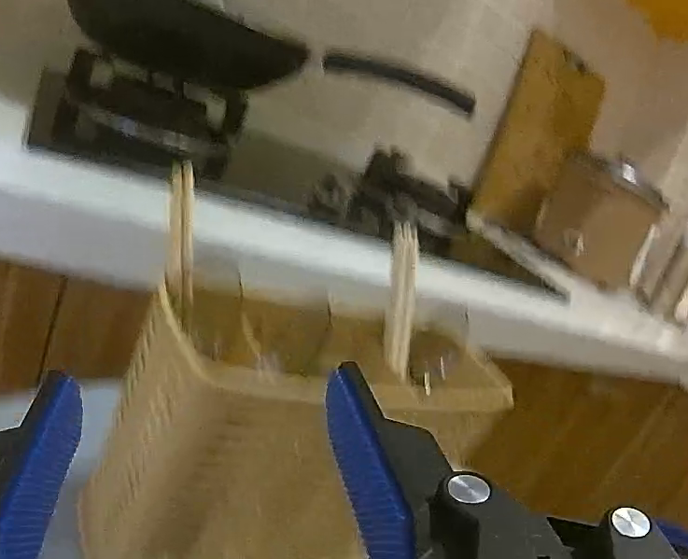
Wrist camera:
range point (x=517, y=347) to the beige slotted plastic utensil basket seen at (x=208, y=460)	49.5 centimeters
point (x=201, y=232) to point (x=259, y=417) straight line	22.4 centimeters
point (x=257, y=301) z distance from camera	26.7 centimeters
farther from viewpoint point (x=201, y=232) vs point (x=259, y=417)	Point (x=201, y=232)
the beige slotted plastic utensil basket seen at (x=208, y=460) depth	21.2 centimeters
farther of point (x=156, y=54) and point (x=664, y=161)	Point (x=664, y=161)
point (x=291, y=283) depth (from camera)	45.0 centimeters
